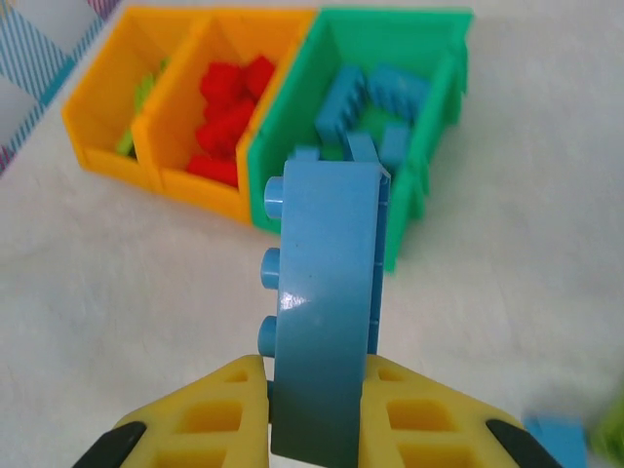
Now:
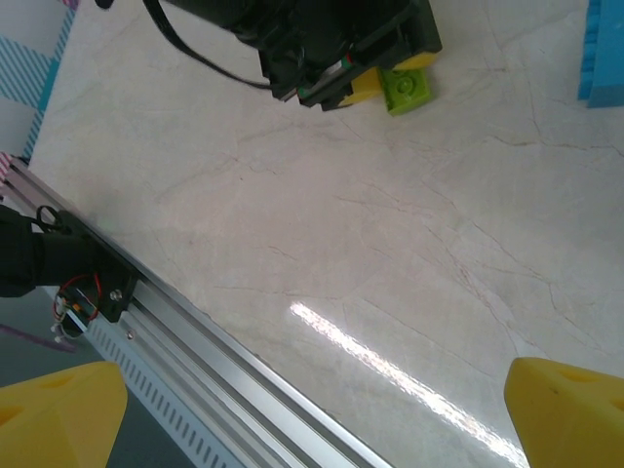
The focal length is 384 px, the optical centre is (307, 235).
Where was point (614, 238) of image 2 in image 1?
out of view
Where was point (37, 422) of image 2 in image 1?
on the gripper
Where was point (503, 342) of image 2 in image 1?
out of view
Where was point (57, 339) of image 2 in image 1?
out of view
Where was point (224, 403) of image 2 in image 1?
out of view
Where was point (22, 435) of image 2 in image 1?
on the gripper
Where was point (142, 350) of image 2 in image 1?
out of view
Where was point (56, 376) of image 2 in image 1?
on the gripper
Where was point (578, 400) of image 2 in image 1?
on the gripper
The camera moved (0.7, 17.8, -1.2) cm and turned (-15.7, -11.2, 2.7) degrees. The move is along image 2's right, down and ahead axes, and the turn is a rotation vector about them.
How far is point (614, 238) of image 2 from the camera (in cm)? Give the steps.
In image 1: out of view, so can't triangulate
Depth ≈ 21.6 cm
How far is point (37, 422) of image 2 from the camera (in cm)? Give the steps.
In image 1: it moves with the camera, so can't triangulate
Depth ≈ 6.6 cm
